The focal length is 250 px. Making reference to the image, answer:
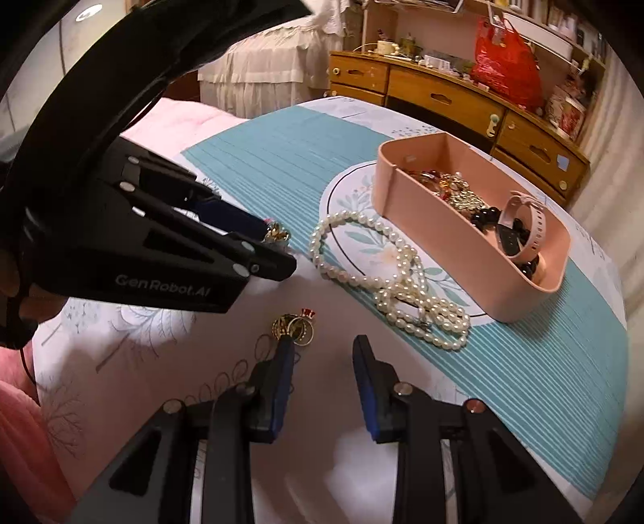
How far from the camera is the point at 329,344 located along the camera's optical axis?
0.137 m

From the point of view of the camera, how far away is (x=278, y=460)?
9.9 cm

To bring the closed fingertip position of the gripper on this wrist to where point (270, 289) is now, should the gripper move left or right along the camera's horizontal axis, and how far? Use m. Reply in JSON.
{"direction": "left", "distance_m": 0.035}

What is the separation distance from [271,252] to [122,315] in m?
0.132

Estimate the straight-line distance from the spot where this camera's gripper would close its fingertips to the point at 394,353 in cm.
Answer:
4.1

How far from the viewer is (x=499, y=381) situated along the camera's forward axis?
119mm

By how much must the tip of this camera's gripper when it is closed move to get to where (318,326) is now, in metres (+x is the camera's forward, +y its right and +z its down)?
(0.013, -0.003, -0.008)

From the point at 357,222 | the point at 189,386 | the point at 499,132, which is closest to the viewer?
the point at 189,386

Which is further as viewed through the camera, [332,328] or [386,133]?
[386,133]

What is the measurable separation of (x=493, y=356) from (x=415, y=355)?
0.060 metres

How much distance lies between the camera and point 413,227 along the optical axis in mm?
174

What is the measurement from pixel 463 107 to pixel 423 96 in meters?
0.167

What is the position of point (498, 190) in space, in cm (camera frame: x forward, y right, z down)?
(19.3, 18.0, -9.0)

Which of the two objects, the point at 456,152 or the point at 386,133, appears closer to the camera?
the point at 456,152

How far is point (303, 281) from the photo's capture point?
160 mm

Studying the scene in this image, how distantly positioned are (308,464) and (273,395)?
2.48 inches

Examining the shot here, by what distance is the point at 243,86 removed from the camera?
1185 millimetres

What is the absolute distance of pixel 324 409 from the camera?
0.379 ft

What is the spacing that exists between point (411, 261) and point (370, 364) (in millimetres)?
100

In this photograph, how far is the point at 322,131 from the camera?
0.973 ft

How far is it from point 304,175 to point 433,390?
0.215 metres

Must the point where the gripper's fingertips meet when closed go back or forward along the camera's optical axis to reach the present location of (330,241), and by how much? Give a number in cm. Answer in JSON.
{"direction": "forward", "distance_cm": 5.1}

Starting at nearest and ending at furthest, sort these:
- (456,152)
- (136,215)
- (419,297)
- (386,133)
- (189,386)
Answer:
(136,215) < (189,386) < (419,297) < (456,152) < (386,133)

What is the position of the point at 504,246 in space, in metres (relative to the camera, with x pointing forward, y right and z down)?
(0.169, 0.157, -0.027)

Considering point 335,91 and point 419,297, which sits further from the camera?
point 335,91

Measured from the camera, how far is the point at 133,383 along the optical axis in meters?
0.114

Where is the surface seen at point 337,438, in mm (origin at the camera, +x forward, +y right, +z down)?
(106, 8, 82)
